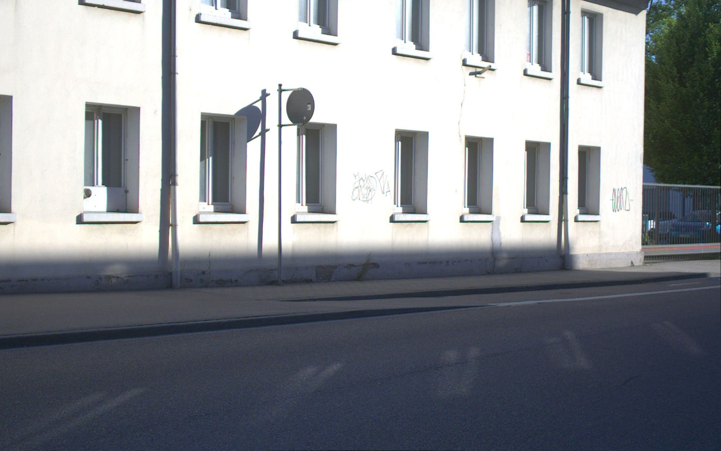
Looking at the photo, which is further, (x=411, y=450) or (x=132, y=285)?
(x=132, y=285)

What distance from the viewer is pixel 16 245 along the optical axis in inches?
668

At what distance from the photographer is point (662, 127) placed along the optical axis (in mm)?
36680

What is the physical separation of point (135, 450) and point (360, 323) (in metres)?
8.04

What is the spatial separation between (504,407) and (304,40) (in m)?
12.3

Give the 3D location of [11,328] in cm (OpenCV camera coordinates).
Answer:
(-355, 109, 1321)

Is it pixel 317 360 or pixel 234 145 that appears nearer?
pixel 317 360

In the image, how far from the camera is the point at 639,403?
10.4 m

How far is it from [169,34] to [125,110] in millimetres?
1312

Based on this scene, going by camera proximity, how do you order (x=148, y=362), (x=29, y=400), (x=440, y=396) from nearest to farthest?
(x=29, y=400)
(x=440, y=396)
(x=148, y=362)

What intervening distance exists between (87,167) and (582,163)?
44.3 feet

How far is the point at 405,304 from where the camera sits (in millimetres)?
18547

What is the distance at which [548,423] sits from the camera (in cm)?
934

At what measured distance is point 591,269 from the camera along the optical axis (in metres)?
28.5

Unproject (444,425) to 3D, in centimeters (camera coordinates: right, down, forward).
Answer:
(61, 144, 910)

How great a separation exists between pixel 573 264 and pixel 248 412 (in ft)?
63.6

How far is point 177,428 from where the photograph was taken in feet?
28.5

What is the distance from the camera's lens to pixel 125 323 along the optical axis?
14.1 meters

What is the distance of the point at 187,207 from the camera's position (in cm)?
1914

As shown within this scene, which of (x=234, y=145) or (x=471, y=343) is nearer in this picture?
(x=471, y=343)

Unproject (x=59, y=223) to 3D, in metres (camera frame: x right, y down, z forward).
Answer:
(-4.06, 0.04, 17.50)

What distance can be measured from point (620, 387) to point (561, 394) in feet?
2.66

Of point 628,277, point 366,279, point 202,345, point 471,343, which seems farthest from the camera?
point 628,277
